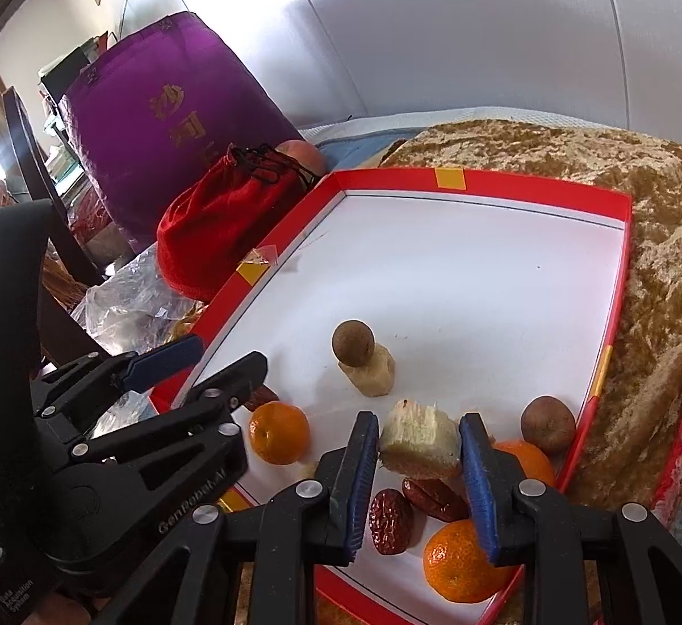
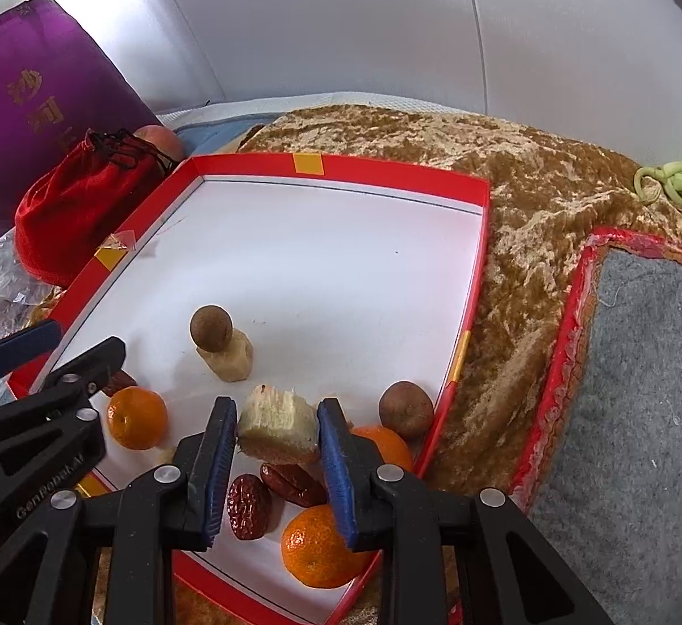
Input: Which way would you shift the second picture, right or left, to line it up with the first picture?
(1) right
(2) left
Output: (1) right
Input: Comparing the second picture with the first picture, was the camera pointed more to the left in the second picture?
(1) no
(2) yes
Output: (1) no
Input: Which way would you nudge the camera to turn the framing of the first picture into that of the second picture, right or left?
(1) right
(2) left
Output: (1) right
